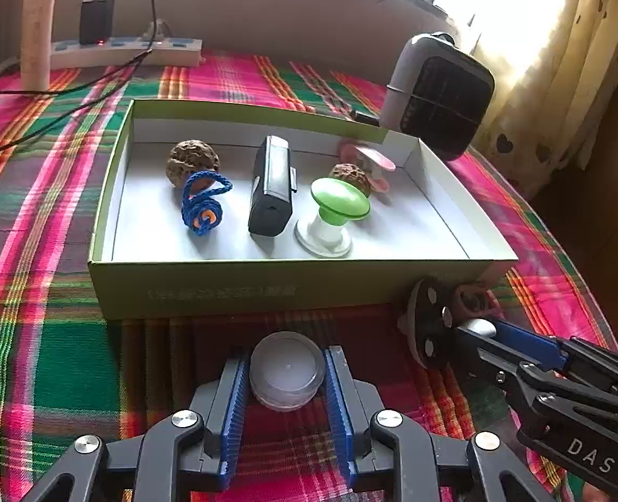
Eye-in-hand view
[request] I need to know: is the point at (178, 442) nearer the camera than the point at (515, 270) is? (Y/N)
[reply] Y
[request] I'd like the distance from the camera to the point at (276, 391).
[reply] Looking through the camera, the point at (276, 391) is about 0.11 metres away.
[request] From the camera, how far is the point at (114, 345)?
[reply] Looking through the camera, the point at (114, 345) is about 0.11 metres away.
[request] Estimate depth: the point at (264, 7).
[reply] From the viewpoint of this photo, the point at (264, 7) is 0.45 metres away.
